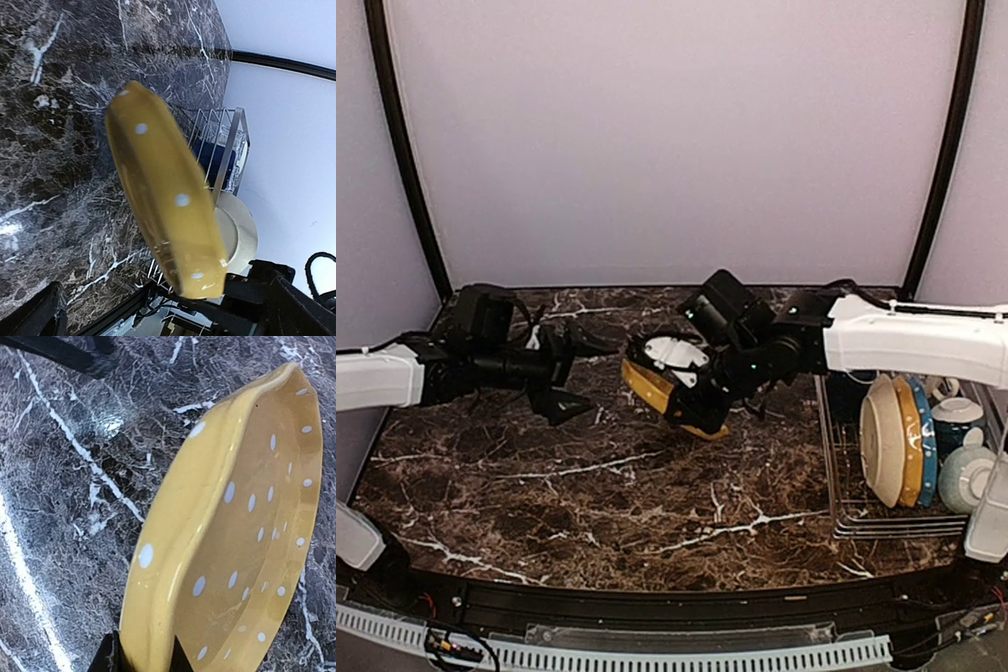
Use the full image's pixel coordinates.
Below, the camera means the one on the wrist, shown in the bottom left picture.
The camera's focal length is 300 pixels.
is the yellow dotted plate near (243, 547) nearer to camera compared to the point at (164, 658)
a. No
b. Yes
a
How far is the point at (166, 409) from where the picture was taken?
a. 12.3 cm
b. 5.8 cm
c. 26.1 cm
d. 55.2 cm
c
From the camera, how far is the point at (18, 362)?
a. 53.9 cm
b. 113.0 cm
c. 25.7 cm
c
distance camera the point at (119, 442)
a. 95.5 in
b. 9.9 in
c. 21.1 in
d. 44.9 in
b
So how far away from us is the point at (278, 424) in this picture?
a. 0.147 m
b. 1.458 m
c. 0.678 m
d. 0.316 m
a
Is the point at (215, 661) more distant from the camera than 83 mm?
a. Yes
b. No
a
